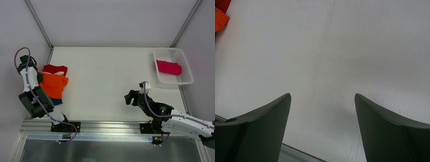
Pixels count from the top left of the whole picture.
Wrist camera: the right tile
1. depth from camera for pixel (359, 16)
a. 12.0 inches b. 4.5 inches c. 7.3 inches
a
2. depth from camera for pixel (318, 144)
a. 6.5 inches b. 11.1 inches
b
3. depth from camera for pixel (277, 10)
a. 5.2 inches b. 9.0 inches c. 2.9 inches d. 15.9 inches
d
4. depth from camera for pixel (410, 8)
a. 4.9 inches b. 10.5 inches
b
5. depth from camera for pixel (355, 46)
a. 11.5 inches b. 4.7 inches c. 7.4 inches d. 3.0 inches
a
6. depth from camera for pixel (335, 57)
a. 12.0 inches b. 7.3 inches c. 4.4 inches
a
